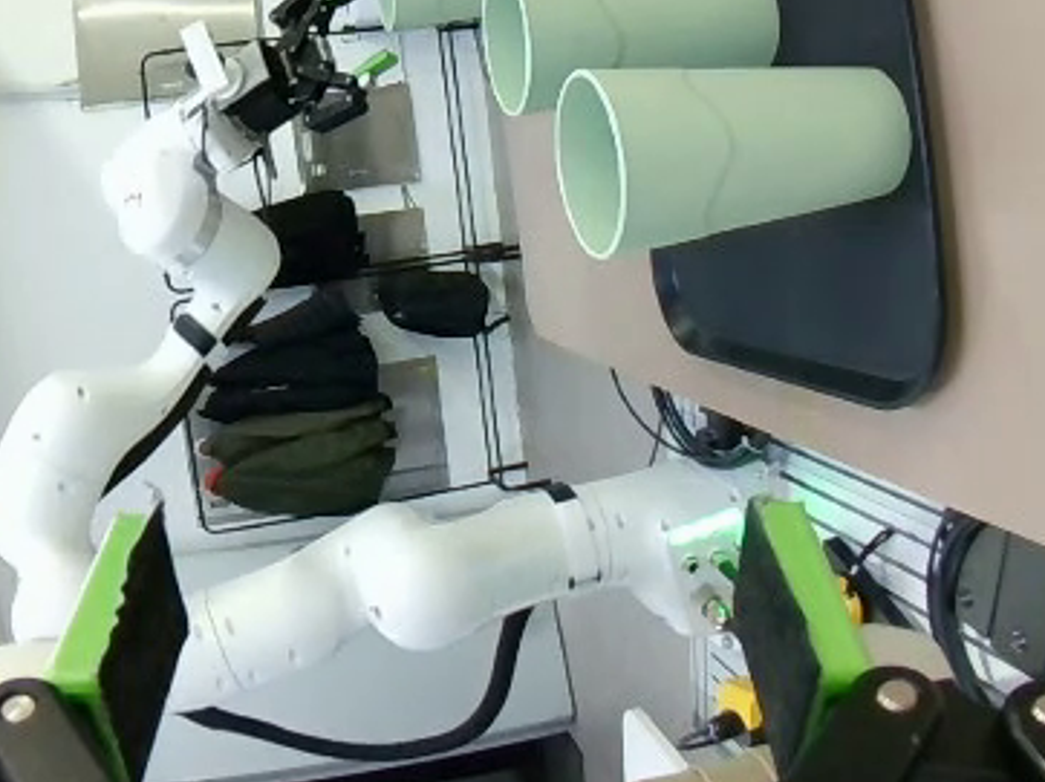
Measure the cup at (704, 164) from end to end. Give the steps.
Real span: about 17.2 cm
Endpoints: (558, 164), (907, 164)
Span in the image = 907 - 558 = 349 px
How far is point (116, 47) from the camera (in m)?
4.07
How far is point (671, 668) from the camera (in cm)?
325.0
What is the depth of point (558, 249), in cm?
106.0
